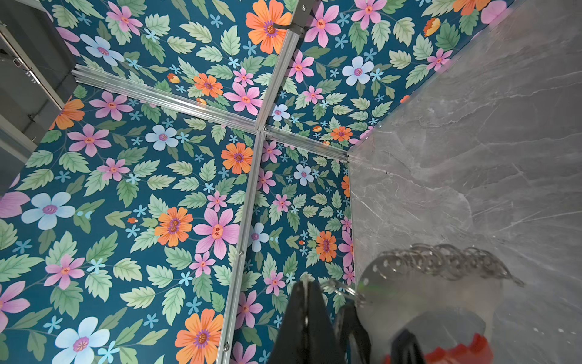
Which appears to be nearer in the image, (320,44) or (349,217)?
(320,44)

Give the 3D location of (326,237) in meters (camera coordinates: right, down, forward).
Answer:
(0.080, 0.218, 0.774)

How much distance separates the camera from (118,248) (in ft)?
1.673

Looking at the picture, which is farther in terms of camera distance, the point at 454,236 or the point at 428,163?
the point at 428,163

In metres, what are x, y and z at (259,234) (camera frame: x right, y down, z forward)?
(-0.150, 0.184, 0.677)

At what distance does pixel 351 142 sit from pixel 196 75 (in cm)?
60.6

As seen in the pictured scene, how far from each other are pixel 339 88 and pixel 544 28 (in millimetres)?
431

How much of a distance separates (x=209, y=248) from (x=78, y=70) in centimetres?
61.1

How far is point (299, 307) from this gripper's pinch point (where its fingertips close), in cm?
1.7

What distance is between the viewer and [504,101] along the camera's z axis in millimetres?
399

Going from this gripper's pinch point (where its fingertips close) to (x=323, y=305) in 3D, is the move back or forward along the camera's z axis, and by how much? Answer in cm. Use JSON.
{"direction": "back", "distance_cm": 1.8}

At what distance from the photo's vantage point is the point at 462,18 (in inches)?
18.37

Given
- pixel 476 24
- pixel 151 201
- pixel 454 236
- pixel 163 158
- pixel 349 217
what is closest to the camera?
pixel 454 236

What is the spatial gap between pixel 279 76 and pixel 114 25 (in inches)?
16.42

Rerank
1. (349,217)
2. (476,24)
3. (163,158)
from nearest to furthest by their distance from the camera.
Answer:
1. (476,24)
2. (163,158)
3. (349,217)

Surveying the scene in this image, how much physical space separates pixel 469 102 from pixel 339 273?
0.610m

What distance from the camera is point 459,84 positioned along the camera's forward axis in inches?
19.38

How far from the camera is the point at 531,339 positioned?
30.4 cm

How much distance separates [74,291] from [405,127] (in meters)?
0.912

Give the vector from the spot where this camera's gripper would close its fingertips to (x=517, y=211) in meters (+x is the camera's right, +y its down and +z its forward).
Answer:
(0.363, 0.008, 0.255)

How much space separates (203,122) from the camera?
0.736 meters

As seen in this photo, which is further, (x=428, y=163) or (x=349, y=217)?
(x=349, y=217)

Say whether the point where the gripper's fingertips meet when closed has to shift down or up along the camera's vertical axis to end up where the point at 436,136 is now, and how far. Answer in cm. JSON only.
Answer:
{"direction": "up", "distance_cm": 14.5}

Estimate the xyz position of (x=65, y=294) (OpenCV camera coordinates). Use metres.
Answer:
(-0.523, 0.240, 0.445)

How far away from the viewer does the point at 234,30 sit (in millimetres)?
507

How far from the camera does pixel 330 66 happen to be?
0.587 meters

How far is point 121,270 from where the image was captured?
1.630 feet
